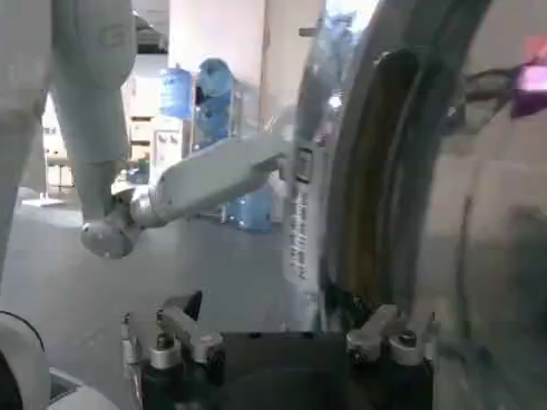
Please report the distance between the lens and pixel (x=262, y=99). In m, please.
Approximately 3.33 metres.
Tell me the distance between the camera and pixel (x=255, y=58). In m, please.
Approximately 3.31 metres.
I'm checking: pixel (x=300, y=35) further than 2 metres from the camera? (Y/N)
Y.
how far is pixel (x=262, y=99) from pixel (x=257, y=48) in real life
In m, please.
Approximately 0.45 metres.
Would you say pixel (x=186, y=41) lies more than 2.5 metres from where the camera is? (Y/N)
Y.
quick q: pixel (x=247, y=67) under 7.7 metres from the cam? (Y/N)
Y.
How much distance lies between pixel (x=255, y=58) and pixel (x=194, y=20), point to point, in m?
Approximately 0.72 metres.
how far away is pixel (x=300, y=35) from pixel (x=186, y=41)
In m, please.
Approximately 1.08 metres.
